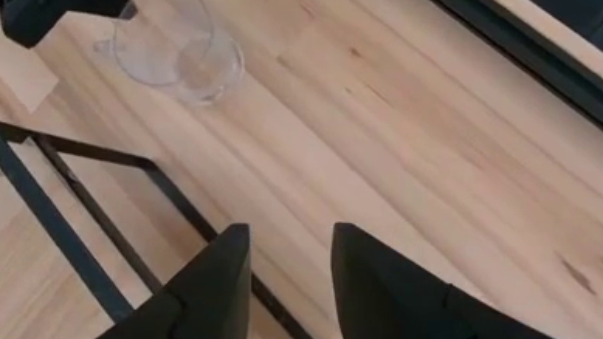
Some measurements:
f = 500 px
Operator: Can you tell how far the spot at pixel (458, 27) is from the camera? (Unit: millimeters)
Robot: ~381 mm
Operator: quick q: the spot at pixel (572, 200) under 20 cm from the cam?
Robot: No
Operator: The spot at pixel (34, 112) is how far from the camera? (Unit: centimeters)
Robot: ~43.8 cm
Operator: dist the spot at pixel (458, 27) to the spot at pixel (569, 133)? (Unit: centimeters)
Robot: ~10.7 cm
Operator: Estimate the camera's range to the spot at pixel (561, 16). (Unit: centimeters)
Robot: ~71.6 cm
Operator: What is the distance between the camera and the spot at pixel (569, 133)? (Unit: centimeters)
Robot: ~36.2 cm
